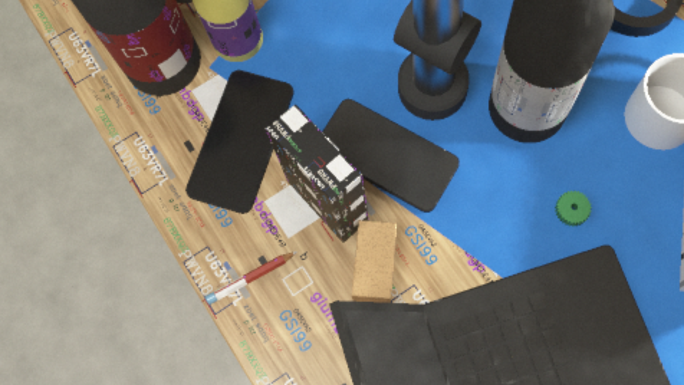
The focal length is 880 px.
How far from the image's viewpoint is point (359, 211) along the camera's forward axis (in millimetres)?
894

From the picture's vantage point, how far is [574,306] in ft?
2.961

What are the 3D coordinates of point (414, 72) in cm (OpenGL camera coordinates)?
(7.7, 12.8, -93.0)

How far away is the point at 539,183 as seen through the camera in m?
0.953

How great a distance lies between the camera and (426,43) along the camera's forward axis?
83.2 centimetres

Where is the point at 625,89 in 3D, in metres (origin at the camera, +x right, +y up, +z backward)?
(0.320, 0.115, -0.977)

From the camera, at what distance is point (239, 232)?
3.150ft

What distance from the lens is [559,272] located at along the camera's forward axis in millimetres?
913

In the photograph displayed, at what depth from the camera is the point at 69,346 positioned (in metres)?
1.661

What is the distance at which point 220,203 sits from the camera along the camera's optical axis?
96.1 cm

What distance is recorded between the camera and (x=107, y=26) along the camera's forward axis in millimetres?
845
